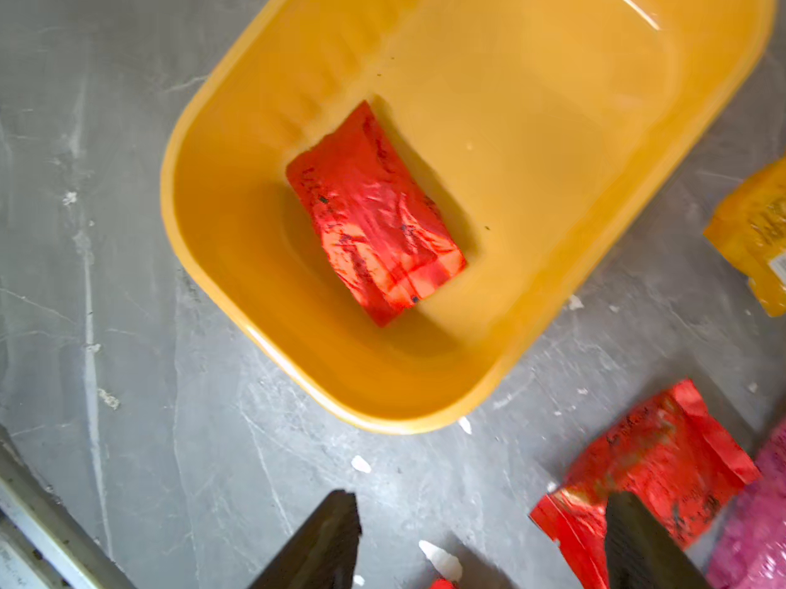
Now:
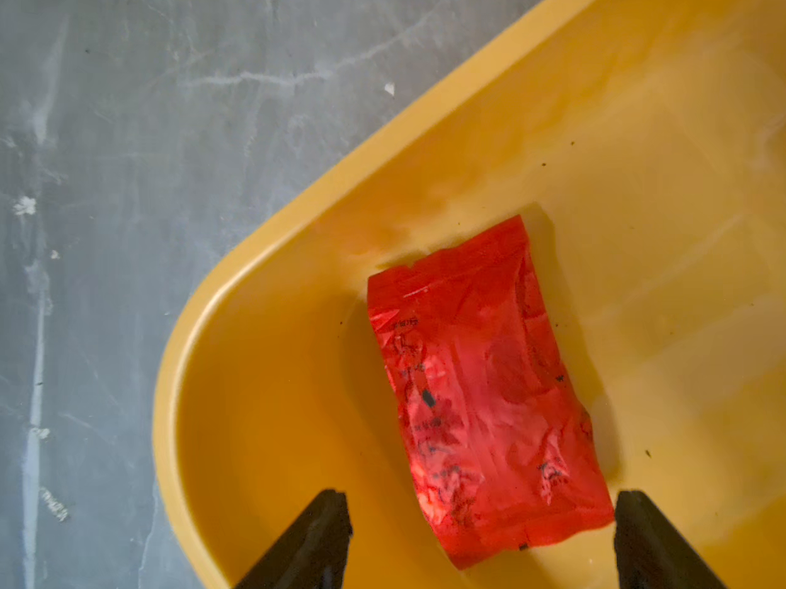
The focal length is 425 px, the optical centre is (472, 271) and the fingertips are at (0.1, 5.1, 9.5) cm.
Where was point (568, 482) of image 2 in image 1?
[423, 234]
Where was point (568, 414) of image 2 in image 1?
[409, 188]
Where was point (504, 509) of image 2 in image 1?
[388, 263]
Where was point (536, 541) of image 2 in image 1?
[421, 292]
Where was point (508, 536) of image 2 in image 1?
[401, 289]
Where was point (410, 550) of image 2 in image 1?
[343, 325]
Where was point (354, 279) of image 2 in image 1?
[278, 169]
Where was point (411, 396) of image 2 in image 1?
[314, 203]
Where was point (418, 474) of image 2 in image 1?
[327, 248]
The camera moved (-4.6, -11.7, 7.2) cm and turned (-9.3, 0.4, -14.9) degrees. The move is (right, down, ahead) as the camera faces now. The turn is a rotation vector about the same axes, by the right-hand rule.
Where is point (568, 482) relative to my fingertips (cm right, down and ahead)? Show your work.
Same point in image 1: (423, 234)
Lens distortion: small
With the camera's turn undone = (423, 234) rotated by (9.3, -0.4, 14.9) degrees = (439, 151)
Parallax in y = 151 - 482 = -331 px
Pixels from centre = 151 - 271 = -120 px
Depth = (focal length * move down - pixels from centre * move ahead) / parallax = (425 * (-11.7) - (-120) * 7.2) / (-331) = (-4972.5 - (-864)) / (-331) = -4108.5 / (-331) = 12.4 cm
Right of the camera ~ 2.8 cm
Down from the camera ~ 5.7 cm
From the fingertips = (right, down, depth) - fingertips = (2.8, 5.7, 12.4) - (0.1, 5.1, 9.5) = (2.7, 0.6, 2.9) cm
Would closing now pinch that exact spot? no
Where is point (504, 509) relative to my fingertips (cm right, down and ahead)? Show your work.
Same point in image 1: (388, 263)
Lens distortion: small
With the camera's turn undone = (388, 263) rotated by (9.3, -0.4, 14.9) degrees = (397, 171)
Parallax in y = 171 - 509 = -338 px
Pixels from centre = 171 - 271 = -100 px
Depth = (focal length * move down - pixels from centre * move ahead) / parallax = (425 * (-11.7) - (-100) * 7.2) / (-338) = (-4972.5 - (-720)) / (-338) = -4252.5 / (-338) = 12.6 cm
Right of the camera ~ 0.9 cm
Down from the camera ~ 6.6 cm
From the fingertips = (right, down, depth) - fingertips = (0.9, 6.6, 12.6) - (0.1, 5.1, 9.5) = (0.8, 1.5, 3.1) cm
Would closing now pinch that exact spot? no
